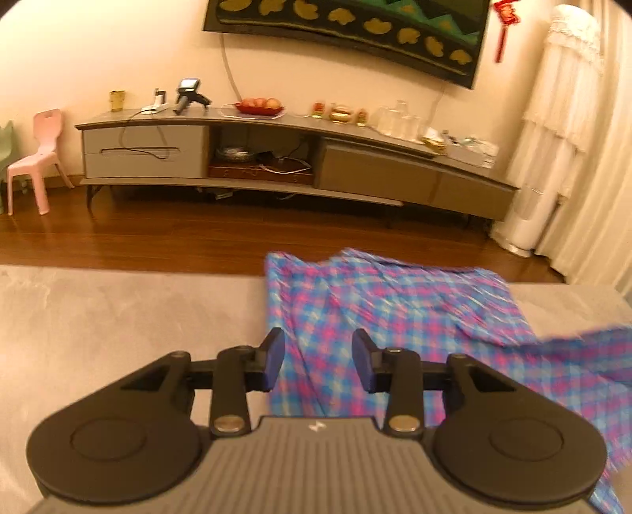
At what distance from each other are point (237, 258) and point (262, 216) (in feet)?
1.019

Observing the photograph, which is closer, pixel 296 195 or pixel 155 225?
pixel 155 225

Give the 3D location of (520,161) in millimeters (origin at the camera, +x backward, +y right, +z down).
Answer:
(-1247, 1084, -576)

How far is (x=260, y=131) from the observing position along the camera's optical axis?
1104 mm

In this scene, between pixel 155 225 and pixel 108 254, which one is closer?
pixel 108 254

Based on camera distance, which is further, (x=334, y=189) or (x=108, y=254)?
(x=334, y=189)

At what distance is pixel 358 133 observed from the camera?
3.558 ft

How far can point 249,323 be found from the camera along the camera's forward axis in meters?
0.196

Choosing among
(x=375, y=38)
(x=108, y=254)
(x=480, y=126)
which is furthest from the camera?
(x=480, y=126)

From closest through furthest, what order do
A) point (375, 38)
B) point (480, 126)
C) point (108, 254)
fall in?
point (108, 254) < point (375, 38) < point (480, 126)

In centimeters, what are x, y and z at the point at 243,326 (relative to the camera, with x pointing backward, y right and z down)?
(-19.2, -5.2, 3.9)

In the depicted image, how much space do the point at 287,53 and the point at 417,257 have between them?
103.7 cm

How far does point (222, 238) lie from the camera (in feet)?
3.308

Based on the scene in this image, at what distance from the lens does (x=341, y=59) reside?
3.478ft

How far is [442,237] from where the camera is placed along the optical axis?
1.359 m

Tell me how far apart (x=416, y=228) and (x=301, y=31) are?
3.468ft

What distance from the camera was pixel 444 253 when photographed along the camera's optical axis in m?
1.242

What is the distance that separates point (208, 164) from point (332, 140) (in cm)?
47.5

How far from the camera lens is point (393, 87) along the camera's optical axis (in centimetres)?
116.7

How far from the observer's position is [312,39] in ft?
3.107

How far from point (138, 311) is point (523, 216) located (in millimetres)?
1709

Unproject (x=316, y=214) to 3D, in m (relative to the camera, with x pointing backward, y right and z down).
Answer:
(-1.283, -0.016, -0.238)

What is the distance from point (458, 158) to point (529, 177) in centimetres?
42.7
